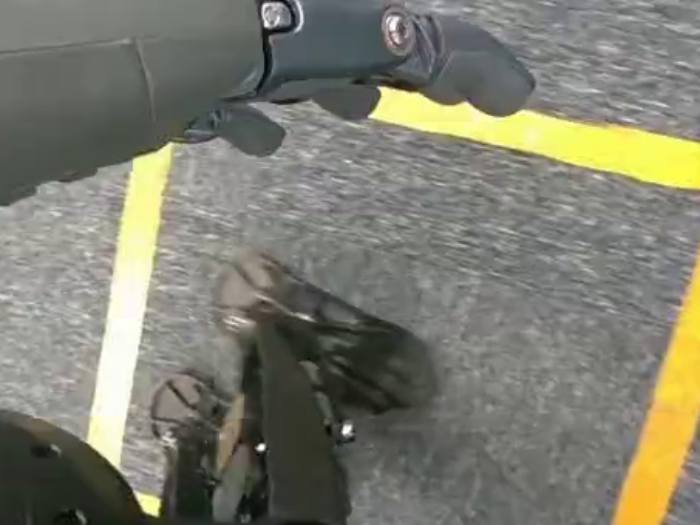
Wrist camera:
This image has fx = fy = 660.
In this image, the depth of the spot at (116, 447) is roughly twenty-two centimetres.
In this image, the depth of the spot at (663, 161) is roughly seventeen centimetres.
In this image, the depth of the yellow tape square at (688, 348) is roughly seventeen centimetres.
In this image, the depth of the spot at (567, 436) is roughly eighteen centimetres.
